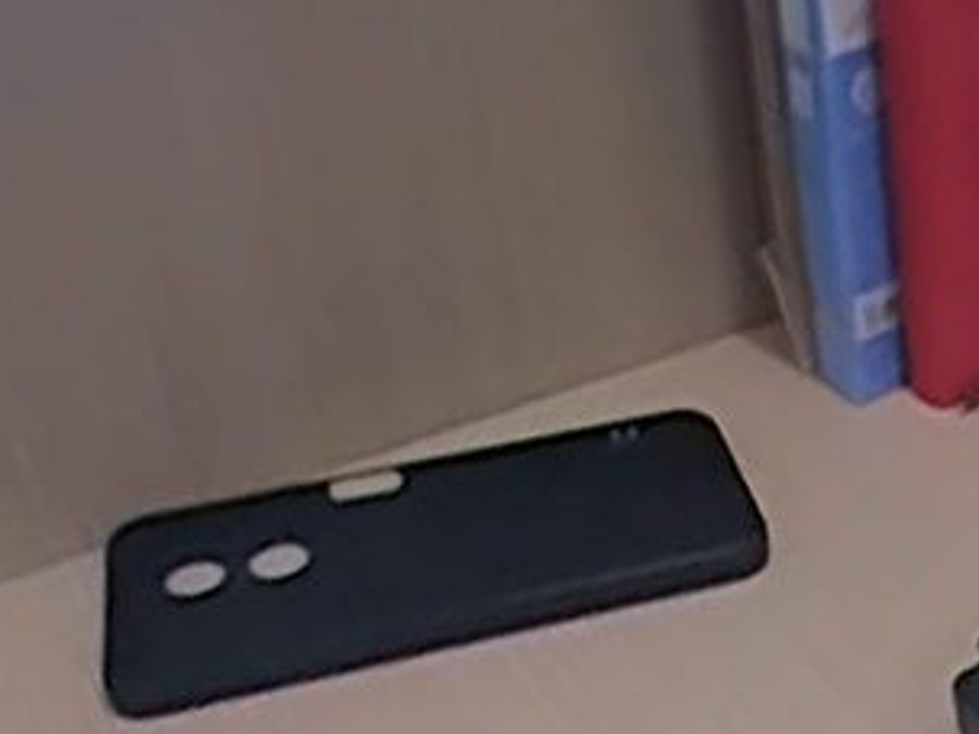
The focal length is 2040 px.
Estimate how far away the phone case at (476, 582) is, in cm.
53.3
